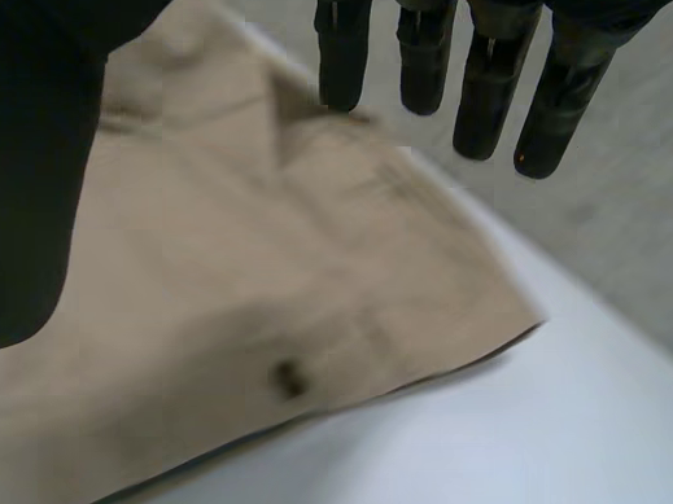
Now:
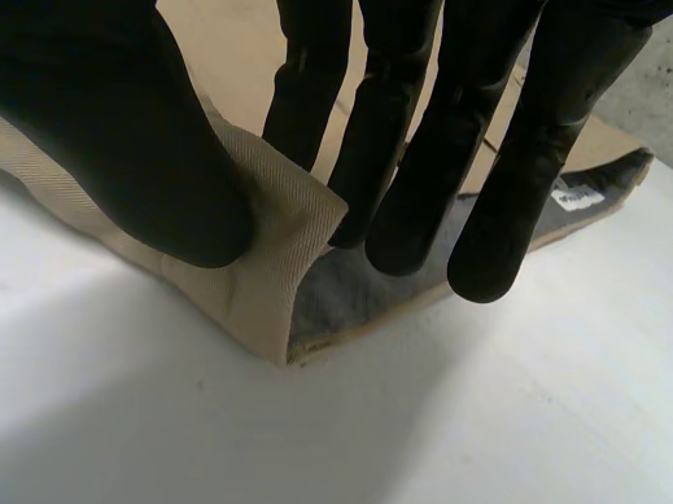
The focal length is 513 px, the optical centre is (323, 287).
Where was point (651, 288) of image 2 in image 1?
[559, 458]
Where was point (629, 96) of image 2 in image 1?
[554, 227]
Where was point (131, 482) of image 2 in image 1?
out of view
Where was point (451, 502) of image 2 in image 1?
out of view
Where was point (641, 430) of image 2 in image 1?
out of view
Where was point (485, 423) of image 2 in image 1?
out of view
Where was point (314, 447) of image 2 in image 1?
out of view
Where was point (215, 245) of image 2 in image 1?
on the gripper
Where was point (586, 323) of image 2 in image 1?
out of view
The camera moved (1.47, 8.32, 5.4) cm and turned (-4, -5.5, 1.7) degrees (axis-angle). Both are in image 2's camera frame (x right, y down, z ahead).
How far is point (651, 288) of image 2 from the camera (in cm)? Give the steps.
In image 1: (559, 458)
Lens distortion: small
Without the rotation = (559, 458) rotated by (4, 5.5, -1.7) degrees = (621, 419)
Shift in y = 419 − 288 = 131 px
Pixels from centre = 419 − 287 = 132 px
Depth = (focal length × move down − pixels from centre × move ahead) ÷ shift = (513 × 8.32 − 132 × 5.4) ÷ 131 = (4268.16 − 712.8) ÷ 131 = 3555.36 ÷ 131 = 27.1 cm
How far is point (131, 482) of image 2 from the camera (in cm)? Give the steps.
In image 1: out of view, so can't triangulate
Depth by eye ≈ 9.7 cm
